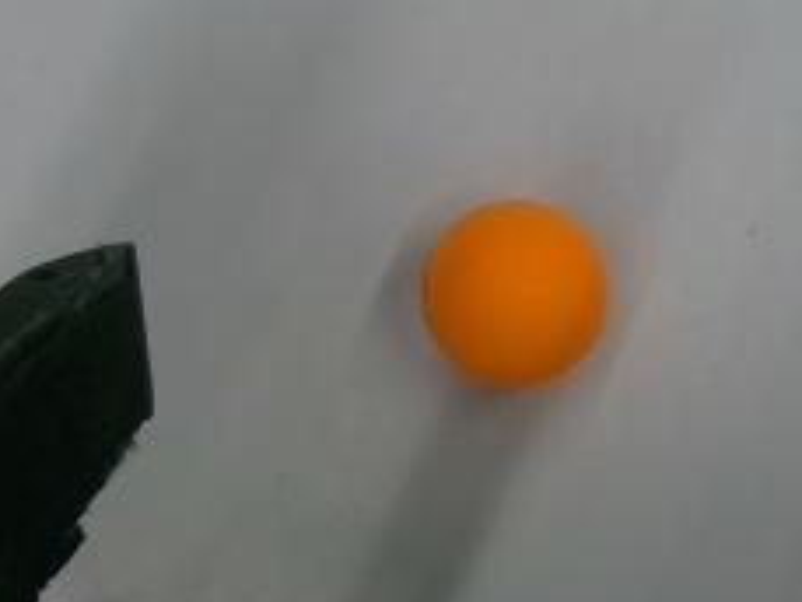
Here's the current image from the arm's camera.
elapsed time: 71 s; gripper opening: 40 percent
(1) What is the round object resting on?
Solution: A pale, flat surface
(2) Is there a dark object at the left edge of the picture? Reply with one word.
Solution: Yes
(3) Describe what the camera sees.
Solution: A plain orange ball rests on a pale grey or white surface, with soft shadows around it. A dark, angular piece, probably part of the gripper, reaches in from the left edge. The rest of the surface is almost bare apart from a couple of tiny specks.
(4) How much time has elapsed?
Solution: 71 s
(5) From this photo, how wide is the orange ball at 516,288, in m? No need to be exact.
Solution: Looks like 0.04 metres.
